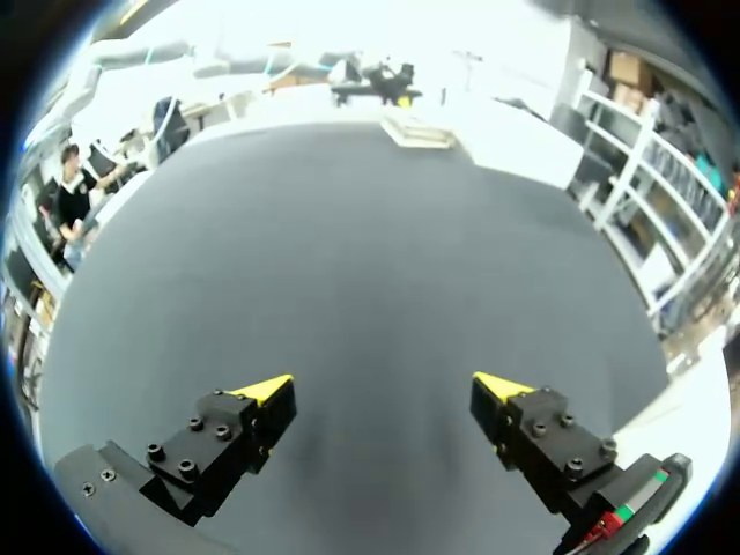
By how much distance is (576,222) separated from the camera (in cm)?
41.9

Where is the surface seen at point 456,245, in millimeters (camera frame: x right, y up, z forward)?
(98, 56, 312)

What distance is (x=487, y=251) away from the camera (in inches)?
12.29

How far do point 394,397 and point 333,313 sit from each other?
0.321 feet

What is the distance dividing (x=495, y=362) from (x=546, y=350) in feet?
0.244

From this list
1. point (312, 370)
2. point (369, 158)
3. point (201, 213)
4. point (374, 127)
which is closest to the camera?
point (312, 370)

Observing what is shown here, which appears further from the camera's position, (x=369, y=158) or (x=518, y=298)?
(x=369, y=158)

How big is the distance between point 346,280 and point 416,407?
0.147m

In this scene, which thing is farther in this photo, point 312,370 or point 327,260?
point 327,260

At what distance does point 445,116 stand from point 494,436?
89.7 cm

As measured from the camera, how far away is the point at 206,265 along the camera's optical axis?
0.257 m

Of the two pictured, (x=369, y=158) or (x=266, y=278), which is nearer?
(x=266, y=278)

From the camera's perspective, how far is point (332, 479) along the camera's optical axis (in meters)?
0.144

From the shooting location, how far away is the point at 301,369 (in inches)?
7.80

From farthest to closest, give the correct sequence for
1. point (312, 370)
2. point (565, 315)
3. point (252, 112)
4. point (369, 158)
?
point (252, 112) > point (369, 158) > point (565, 315) > point (312, 370)

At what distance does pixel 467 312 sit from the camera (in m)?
0.250

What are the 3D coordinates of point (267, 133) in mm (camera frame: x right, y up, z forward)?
(-340, 459, 567)

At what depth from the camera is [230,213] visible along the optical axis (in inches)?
12.66

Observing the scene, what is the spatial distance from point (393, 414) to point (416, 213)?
10.74 inches

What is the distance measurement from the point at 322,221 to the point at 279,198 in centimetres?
10.3

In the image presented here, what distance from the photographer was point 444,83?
1.977 metres

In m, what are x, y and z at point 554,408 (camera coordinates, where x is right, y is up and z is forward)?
(0.062, -0.044, 0.065)

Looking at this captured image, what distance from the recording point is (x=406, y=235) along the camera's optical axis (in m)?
0.315
